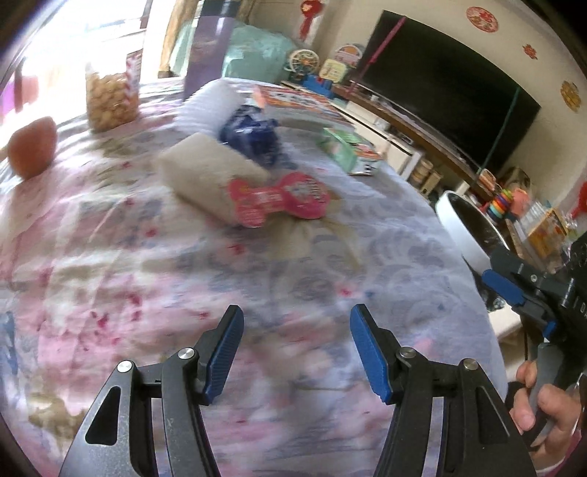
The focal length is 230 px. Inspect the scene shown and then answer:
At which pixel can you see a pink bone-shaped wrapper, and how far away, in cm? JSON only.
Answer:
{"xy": [279, 200], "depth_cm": 16.5}

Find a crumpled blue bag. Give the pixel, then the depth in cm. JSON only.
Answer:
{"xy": [253, 134], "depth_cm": 16.9}

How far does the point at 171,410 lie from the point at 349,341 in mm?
117

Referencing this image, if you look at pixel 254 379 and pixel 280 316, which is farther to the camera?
pixel 280 316

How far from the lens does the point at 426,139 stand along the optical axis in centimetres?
104.4

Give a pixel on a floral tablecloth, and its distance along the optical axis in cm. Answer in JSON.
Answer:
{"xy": [257, 279], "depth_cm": 14.5}

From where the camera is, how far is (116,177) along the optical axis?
0.507 ft

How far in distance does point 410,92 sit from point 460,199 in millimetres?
1231

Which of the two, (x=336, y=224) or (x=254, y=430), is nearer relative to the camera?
(x=254, y=430)

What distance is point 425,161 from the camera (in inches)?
44.56

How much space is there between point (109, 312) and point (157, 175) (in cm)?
13.0

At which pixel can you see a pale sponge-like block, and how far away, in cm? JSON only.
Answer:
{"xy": [209, 172], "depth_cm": 14.7}

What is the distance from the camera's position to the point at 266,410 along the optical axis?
99mm

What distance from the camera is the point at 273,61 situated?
1219 millimetres

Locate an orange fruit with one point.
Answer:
(31, 146)

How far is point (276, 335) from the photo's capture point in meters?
0.127

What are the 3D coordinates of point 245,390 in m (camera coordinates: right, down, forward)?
(-0.027, 0.074, 0.103)

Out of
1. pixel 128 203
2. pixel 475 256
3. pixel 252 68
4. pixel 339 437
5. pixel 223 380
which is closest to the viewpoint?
pixel 223 380

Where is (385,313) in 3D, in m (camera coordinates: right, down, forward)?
(0.067, 0.046, 0.158)

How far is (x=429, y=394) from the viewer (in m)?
0.051

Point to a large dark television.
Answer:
(440,80)

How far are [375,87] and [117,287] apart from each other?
1.681 m

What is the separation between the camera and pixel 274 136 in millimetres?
178
